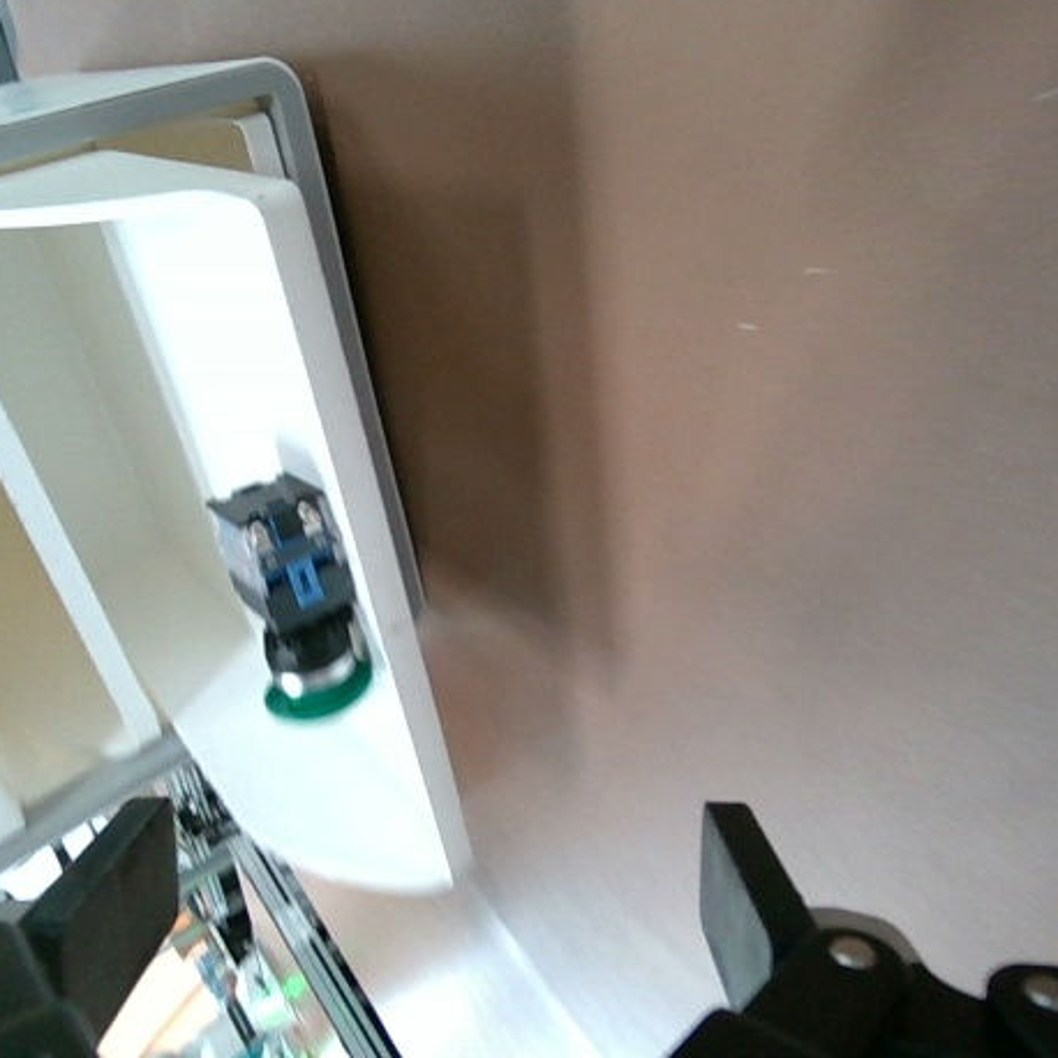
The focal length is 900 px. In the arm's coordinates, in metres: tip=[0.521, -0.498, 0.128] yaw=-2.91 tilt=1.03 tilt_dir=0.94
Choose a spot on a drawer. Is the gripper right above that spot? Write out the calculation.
Drawer: at (361, 507)
Spot straight below the gripper: (863, 546)
Gap right in the image ≈ -0.103 m
Gap up in the image ≈ -0.007 m (measured in the arm's xy plane; from this camera angle, the point appears above the landing spot)
Image right, in the arm's axes = (cos(yaw), sin(yaw)) = (cos(-2.91), sin(-2.91)) = (-0.973, -0.230)
Image up, in the arm's axes = (-sin(yaw), cos(yaw)) = (0.230, -0.973)
Move = gap right × image right + gap up × image up = -0.103 × (-0.973, -0.230) + (-0.007) × (0.230, -0.973) = (0.099, 0.031) m
Goal = tip + move = (0.521, -0.498) + (0.099, 0.031) = (0.620, -0.467) m
Length of the move = √(0.099² + 0.031²) = 0.104 m
Lined up (within 0.02 m)? 0.104 ≥ 0.02, so no
